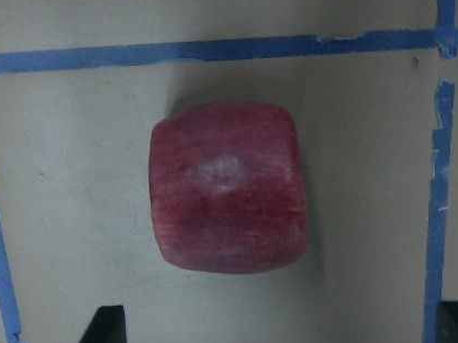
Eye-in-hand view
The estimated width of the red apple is 0.061 m.
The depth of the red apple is 0.198 m.
